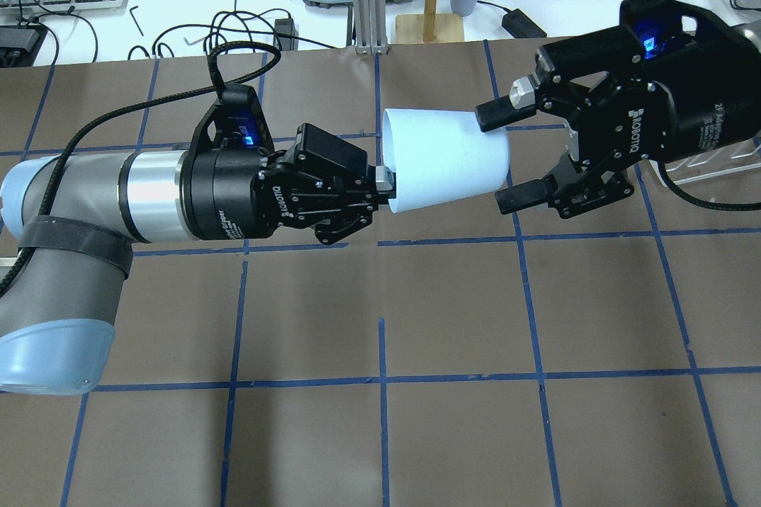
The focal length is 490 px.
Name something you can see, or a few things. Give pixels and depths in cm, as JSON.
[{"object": "black coiled cable", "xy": [226, 21], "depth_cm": 122.9}, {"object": "black allen key", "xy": [133, 17], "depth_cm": 127.9}, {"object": "black power adapter", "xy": [519, 25], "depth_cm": 115.4}, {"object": "wooden mug tree stand", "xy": [431, 26], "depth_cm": 116.1}, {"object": "aluminium frame post", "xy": [370, 13], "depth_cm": 97.0}, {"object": "blue cup on desk", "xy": [462, 6], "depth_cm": 118.1}]
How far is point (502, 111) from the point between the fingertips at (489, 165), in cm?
5.5
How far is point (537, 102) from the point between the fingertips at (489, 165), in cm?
6.5
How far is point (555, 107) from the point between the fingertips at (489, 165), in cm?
6.7
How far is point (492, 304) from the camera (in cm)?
82.8
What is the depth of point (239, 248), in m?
0.90
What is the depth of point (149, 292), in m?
0.87
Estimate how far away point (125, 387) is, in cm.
80.2
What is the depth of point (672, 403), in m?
0.75
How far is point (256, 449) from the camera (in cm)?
74.8
